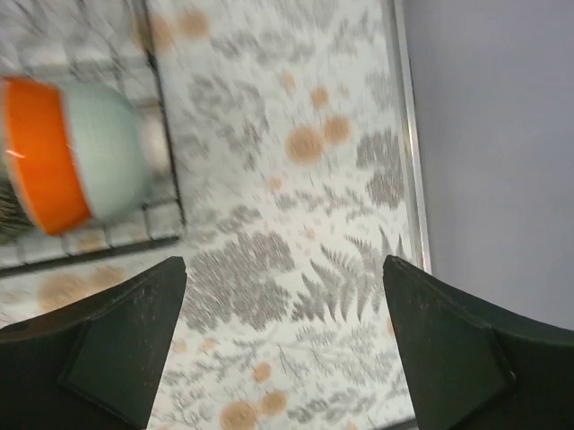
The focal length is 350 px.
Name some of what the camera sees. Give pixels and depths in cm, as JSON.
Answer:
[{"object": "side wall", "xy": [502, 134], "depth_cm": 32.4}]

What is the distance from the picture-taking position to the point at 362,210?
1.300ft

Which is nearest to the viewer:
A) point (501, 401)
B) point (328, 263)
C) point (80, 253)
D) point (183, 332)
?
point (501, 401)

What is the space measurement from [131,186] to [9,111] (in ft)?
0.271

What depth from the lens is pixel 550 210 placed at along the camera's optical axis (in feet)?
0.962

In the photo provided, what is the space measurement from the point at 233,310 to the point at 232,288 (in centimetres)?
2.3

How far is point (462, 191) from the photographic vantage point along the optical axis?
385 mm

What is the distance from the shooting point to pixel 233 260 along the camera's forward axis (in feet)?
1.207

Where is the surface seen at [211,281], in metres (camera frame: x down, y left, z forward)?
(0.065, 0.079, 0.364)

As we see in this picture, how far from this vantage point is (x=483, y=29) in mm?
324

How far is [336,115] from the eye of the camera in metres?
0.381

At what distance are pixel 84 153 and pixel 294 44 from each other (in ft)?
0.792

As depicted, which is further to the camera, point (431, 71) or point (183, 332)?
point (431, 71)

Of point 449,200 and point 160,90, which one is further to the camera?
point 449,200

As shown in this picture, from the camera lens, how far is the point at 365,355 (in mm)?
411

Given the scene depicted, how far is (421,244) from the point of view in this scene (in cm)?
42.2

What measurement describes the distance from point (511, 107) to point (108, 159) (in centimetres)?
33.4

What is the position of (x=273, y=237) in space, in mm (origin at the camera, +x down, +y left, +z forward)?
(20, 14, 376)
